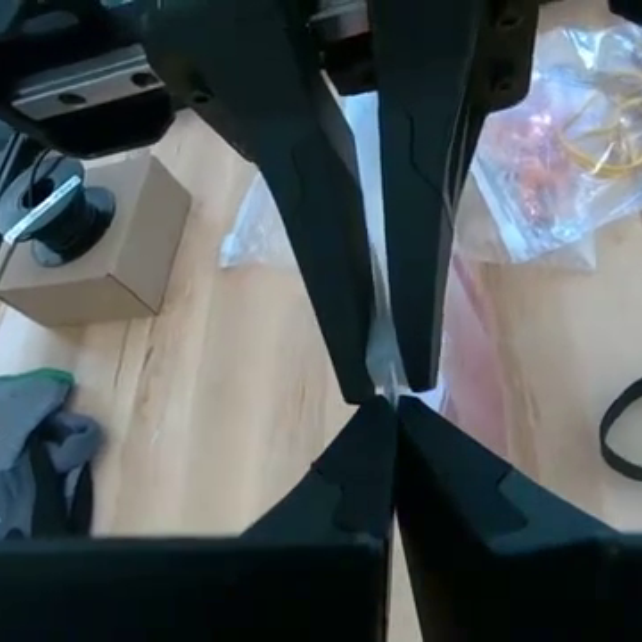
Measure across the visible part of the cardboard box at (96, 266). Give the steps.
Real span ≈ 14.2 cm
Edge pixels: (46, 326), (173, 176)
Apparent span = sqrt((173 - 46)^2 + (326 - 176)^2) = 197 px
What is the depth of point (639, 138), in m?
0.327
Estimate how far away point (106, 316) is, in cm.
40.3
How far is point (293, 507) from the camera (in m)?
0.064
